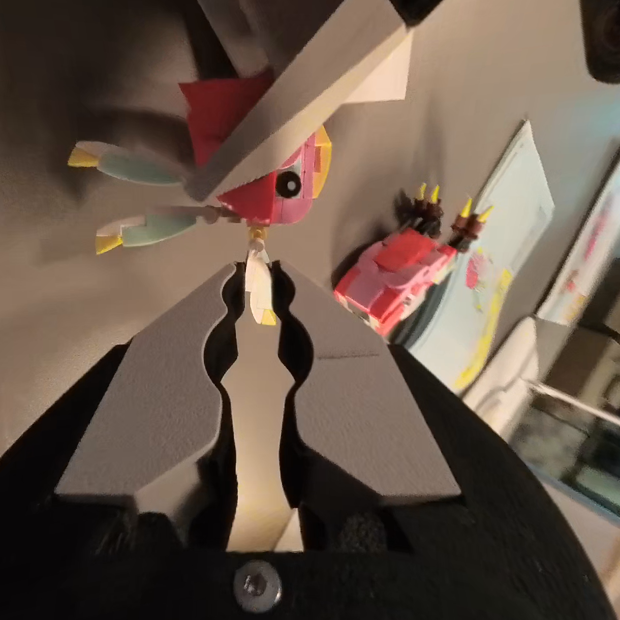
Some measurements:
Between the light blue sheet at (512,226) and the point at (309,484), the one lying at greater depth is the light blue sheet at (512,226).
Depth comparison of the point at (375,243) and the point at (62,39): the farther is the point at (375,243).
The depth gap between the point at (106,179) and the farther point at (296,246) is 7.2 cm.
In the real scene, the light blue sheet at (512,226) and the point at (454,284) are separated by 9.4 cm, point to point.
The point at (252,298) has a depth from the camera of 14.1 cm.
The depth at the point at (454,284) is 30.1 cm.
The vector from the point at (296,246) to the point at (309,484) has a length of 14.7 cm.
